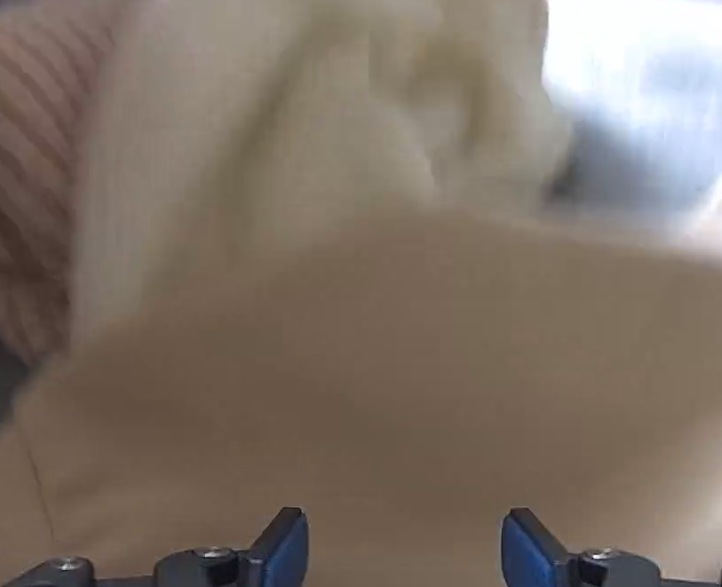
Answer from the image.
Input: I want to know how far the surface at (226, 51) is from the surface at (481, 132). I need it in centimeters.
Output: 13.4 centimeters.
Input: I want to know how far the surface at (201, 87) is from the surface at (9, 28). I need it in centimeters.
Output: 7.9 centimeters.
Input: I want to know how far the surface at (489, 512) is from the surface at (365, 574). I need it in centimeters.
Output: 3.6 centimeters.
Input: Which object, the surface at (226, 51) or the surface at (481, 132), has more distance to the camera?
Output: The surface at (481, 132).
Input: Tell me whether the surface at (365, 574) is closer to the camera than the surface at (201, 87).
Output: Yes.
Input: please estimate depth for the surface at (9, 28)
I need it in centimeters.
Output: 19.2 centimeters.
